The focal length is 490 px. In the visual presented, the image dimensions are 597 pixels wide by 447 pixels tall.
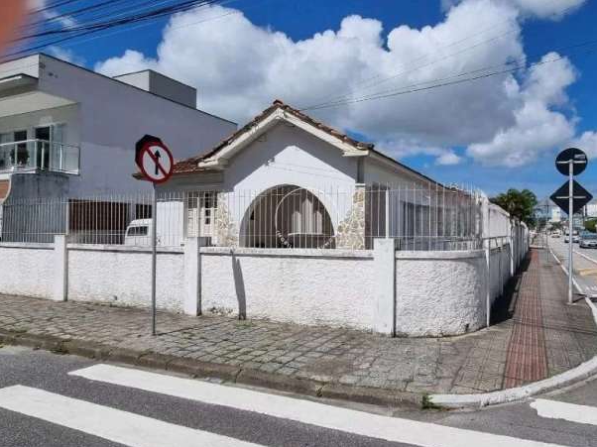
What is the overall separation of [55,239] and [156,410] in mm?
7353

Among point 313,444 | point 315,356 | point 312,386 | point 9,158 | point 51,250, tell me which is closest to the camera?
point 313,444

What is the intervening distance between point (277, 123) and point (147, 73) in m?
16.3

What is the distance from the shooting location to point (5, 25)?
117 cm

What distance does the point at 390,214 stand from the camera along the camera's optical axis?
777 centimetres

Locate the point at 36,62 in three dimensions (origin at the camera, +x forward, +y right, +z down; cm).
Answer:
(1699, -916, -561)

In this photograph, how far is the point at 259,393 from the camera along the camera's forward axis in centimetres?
514

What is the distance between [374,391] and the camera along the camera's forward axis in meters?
4.97

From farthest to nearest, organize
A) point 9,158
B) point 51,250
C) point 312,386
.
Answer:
point 9,158
point 51,250
point 312,386

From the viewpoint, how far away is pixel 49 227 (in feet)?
37.6

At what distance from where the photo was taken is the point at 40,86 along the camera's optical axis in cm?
1718

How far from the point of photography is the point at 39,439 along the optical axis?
3.92 m

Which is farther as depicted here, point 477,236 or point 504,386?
point 477,236

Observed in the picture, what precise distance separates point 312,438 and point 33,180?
15831 mm

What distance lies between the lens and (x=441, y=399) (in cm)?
481

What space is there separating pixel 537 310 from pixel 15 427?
9470 millimetres

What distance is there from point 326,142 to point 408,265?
12.5ft

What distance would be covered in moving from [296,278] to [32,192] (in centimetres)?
1253

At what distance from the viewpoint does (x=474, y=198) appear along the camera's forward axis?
8.90 m

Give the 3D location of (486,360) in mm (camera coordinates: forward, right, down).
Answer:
(6121, 2361, 1718)

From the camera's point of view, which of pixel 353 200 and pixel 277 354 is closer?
pixel 277 354

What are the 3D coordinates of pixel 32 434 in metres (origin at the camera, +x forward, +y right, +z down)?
(4.01, -2.19, 1.73)

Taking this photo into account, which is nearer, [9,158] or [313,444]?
[313,444]
